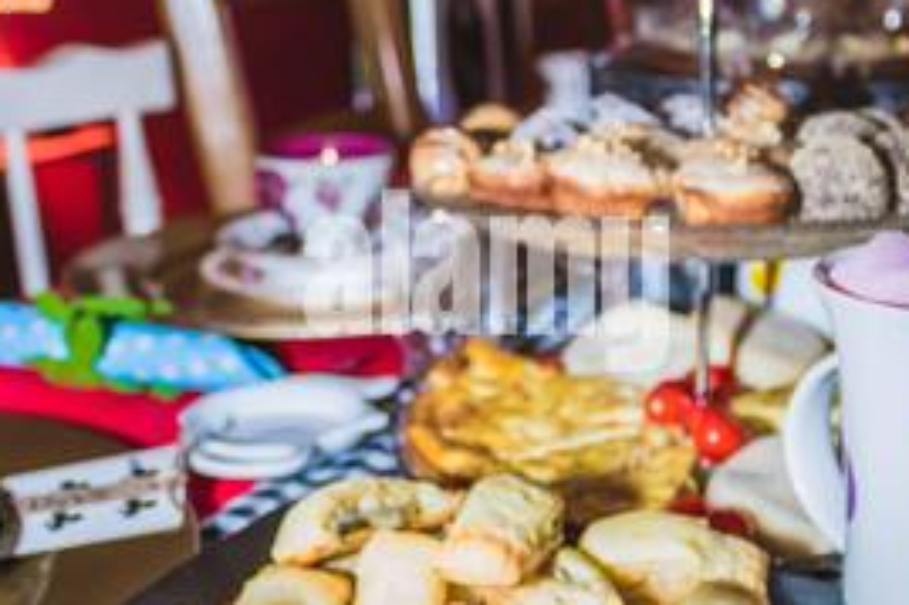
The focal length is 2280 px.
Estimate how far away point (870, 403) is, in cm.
78.4
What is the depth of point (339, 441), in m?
1.05
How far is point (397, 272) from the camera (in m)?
1.23
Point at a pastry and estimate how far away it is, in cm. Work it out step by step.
Location: (359, 518)
Endpoints: (275, 539), (457, 498)
Apparent size = √((457 - 275)² + (539 - 498)²) = 187 px
True size ≈ 6.9 cm
Depth = focal length · true size / apparent size = 2280 · 6.9 / 187 = 84.1 cm
